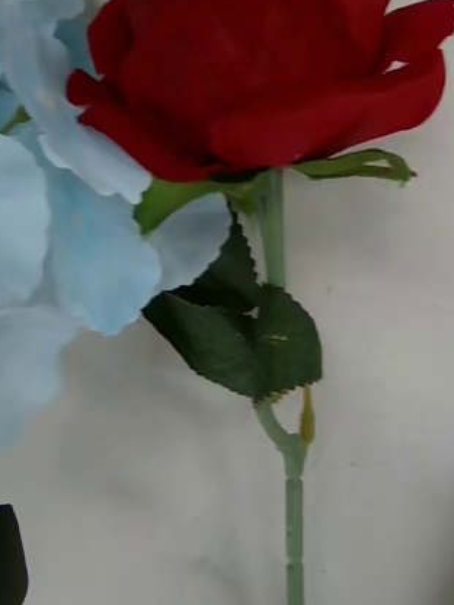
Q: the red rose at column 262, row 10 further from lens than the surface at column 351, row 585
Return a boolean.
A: false
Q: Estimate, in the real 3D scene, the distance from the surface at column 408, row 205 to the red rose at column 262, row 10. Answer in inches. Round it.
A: about 4 inches
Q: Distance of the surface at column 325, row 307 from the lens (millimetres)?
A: about 182 millimetres
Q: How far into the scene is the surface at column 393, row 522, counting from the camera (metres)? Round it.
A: about 0.20 metres
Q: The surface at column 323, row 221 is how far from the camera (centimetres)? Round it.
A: about 18 centimetres
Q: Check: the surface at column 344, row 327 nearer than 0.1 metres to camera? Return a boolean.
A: false
